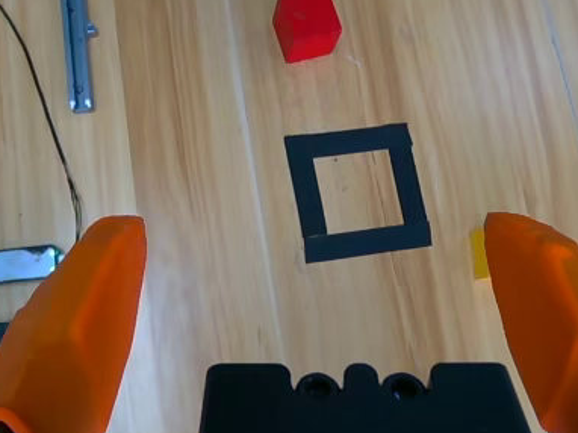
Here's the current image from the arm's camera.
[request] Report the depth value at the spot at 421,9. Reply in plain English.
[reply] Somewhere near 50.7 cm.
[request] Could you tell me how far apart the spot at 55,223 and the spot at 472,56 really are? Reply in plain English.
[reply] About 36.6 cm, straight-line.
[request] How long would a straight line from the spot at 236,330 to the spot at 43,47 be? Reply in plain English.
[reply] Around 26.2 cm, point to point.
[request] is the camera less than 120 cm away from the spot at 472,56
[reply] Yes
[request] how far the spot at 421,9 from the spot at 136,345
Reply in plain English.
[reply] approx 36.0 cm
[request] Quick one: the spot at 407,386 or the spot at 236,330, which is farther out from the camera? Reply in plain English.
[reply] The spot at 236,330.
